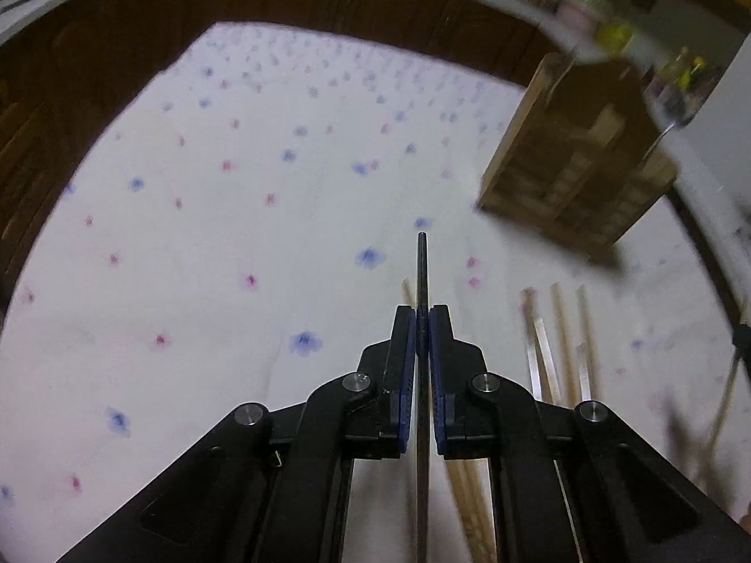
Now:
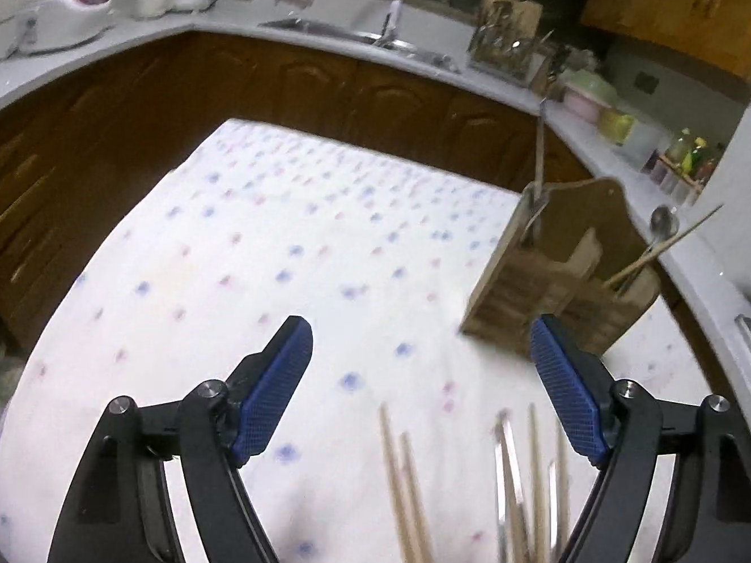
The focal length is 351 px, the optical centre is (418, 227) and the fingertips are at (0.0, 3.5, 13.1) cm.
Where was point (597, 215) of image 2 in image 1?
[614, 93]
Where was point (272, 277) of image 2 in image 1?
[277, 158]
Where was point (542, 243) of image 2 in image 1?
[565, 109]
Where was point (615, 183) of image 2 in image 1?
[629, 64]
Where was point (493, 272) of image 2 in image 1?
[514, 140]
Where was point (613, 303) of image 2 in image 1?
[635, 179]
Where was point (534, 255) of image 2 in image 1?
[558, 120]
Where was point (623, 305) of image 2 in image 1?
[644, 182]
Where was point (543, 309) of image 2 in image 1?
[564, 183]
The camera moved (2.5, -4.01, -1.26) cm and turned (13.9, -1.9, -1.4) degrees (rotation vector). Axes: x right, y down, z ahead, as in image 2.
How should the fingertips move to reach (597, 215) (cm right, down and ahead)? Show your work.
Same point in image 1: (614, 93)
Lens distortion: too large to triangulate
Depth ≈ 29.4 cm
Right of the camera ≈ 16.5 cm
Down from the camera ≈ -1.1 cm
From the fingertips = (right, down, depth) - fingertips = (16.5, -1.1, 29.4) - (0.0, 3.5, 13.1) = (16.5, -4.6, 16.3) cm
Between the fingers? no
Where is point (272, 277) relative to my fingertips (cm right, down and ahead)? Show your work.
Same point in image 1: (277, 158)
Lens distortion: too large to triangulate
Depth ≈ 30.7 cm
Right of the camera ≈ -13.6 cm
Down from the camera ≈ 4.7 cm
From the fingertips = (right, down, depth) - fingertips = (-13.6, 4.7, 30.7) - (0.0, 3.5, 13.1) = (-13.6, 1.2, 17.6) cm
Between the fingers? no
